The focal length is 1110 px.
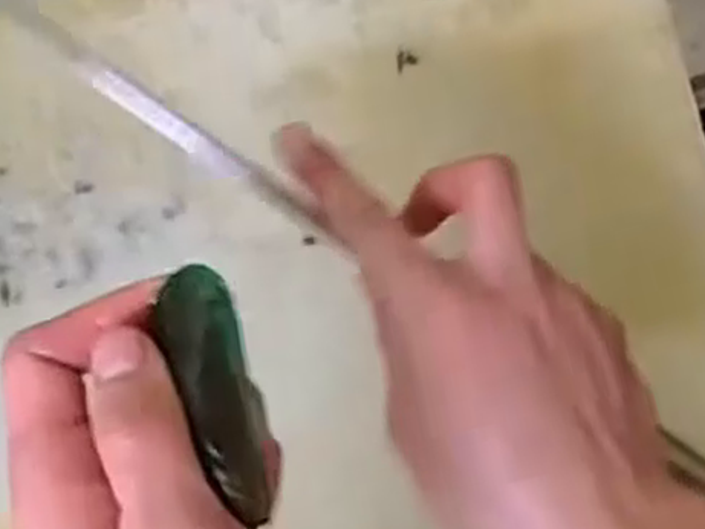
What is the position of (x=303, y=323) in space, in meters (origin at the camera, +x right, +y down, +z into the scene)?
(-0.023, 0.027, 0.520)

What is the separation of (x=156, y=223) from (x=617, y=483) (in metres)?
0.270

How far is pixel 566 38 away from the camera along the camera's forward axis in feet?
1.775

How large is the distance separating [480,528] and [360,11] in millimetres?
291

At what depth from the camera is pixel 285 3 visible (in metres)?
0.558

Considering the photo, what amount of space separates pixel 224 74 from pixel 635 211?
0.708ft

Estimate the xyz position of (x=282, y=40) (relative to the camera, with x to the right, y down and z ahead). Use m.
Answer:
(-0.036, -0.114, 0.557)

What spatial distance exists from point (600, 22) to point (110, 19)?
0.809 ft

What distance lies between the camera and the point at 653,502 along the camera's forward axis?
1.161 ft

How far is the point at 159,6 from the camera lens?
1.842 ft

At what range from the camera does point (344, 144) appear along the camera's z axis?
1.829ft

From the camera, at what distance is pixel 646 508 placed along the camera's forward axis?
0.351 metres

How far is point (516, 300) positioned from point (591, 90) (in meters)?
0.209

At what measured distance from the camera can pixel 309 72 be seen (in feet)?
1.826

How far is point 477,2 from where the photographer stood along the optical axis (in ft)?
1.809

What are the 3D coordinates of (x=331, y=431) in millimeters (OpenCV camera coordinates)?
(-10, 77, 517)

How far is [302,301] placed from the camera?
0.519 metres
